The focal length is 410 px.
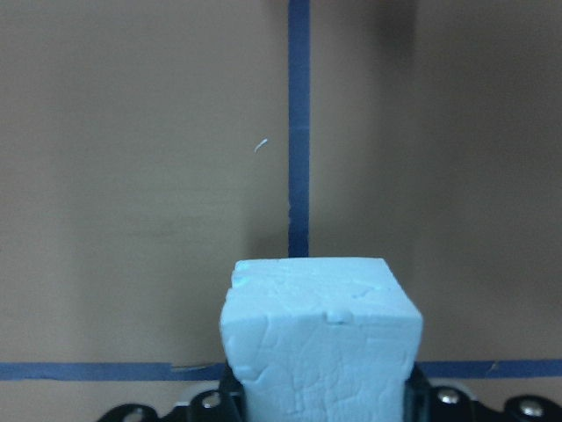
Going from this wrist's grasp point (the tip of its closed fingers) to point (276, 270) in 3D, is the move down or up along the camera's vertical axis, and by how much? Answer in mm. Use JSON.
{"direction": "up", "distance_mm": 36}

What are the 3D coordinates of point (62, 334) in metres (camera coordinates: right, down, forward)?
(-0.122, 0.068, 0.226)

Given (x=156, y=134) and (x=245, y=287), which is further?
(x=156, y=134)

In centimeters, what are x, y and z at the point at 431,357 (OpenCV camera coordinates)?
(8.3, 8.1, 22.9)

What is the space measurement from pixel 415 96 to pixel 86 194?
0.581 feet

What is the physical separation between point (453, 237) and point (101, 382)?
0.693 ft

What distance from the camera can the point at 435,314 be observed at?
8.85 inches

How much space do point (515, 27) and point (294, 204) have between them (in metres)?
0.140

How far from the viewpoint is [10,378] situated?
0.753ft

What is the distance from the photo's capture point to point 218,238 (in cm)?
21.7

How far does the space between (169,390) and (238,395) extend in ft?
0.428

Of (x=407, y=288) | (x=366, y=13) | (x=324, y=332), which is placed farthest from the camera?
(x=407, y=288)

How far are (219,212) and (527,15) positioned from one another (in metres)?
0.183

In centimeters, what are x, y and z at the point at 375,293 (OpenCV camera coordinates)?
(3.1, 2.7, 13.6)

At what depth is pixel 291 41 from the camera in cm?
20.2

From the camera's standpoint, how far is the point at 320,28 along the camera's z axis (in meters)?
0.200

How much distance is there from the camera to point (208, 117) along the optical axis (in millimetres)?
207

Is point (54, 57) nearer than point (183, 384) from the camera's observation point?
Yes

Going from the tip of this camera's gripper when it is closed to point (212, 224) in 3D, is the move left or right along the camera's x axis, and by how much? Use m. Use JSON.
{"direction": "left", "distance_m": 0.050}

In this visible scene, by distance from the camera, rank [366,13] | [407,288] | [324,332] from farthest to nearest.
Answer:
1. [407,288]
2. [366,13]
3. [324,332]

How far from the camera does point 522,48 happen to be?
0.202 meters

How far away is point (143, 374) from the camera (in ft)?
0.752

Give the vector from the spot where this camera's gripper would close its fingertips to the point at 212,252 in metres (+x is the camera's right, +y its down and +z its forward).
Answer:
(-0.051, -0.036, 0.058)

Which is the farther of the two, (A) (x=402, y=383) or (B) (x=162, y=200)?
(B) (x=162, y=200)

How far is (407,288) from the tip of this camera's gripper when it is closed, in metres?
0.085

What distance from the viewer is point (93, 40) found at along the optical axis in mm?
201

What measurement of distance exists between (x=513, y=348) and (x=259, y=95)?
0.197 meters
